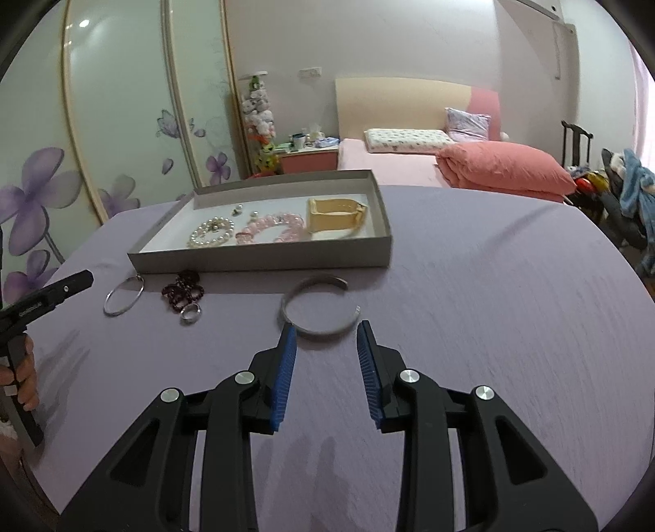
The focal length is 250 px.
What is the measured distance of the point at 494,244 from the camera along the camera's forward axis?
0.251 m

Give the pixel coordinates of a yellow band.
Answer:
[336, 215]

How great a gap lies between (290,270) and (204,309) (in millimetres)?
93

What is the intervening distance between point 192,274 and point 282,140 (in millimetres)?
2131

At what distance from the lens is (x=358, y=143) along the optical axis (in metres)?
1.802

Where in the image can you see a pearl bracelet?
(211, 232)

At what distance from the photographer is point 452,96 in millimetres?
1559

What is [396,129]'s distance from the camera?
175.1 cm

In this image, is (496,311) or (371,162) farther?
(371,162)

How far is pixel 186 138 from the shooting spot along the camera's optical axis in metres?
1.255

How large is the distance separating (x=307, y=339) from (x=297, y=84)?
220.9 cm

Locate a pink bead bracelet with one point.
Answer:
(272, 228)

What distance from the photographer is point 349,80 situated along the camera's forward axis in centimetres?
163.4

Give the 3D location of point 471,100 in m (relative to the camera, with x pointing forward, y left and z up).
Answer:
(1.539, -1.218, 1.392)

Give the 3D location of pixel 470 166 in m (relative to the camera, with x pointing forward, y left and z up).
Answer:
(0.895, -0.614, 0.424)

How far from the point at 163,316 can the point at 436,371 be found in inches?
9.65

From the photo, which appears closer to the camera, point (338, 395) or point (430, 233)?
point (338, 395)

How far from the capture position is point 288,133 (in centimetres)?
199.4

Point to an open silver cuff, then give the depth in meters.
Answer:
(319, 308), 0.206 meters

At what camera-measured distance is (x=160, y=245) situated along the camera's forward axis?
312mm

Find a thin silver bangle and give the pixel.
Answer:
(122,300)

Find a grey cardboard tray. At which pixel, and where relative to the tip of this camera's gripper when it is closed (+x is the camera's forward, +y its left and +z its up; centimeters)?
[262,262], offset (11.2, 6.4, 4.0)

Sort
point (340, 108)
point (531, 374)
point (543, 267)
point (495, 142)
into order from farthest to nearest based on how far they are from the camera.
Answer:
point (340, 108) > point (495, 142) > point (543, 267) > point (531, 374)
